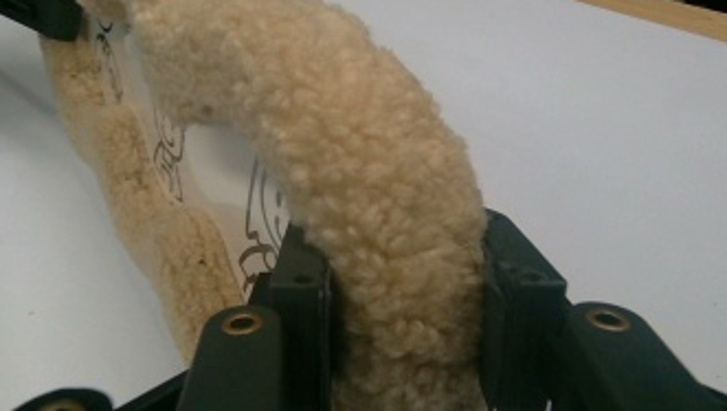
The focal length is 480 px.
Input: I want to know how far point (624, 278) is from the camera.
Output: ~20.0 centimetres.
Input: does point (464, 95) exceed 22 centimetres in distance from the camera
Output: Yes.
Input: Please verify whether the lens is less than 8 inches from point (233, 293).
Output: Yes.
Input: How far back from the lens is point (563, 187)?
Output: ~23.6 centimetres.
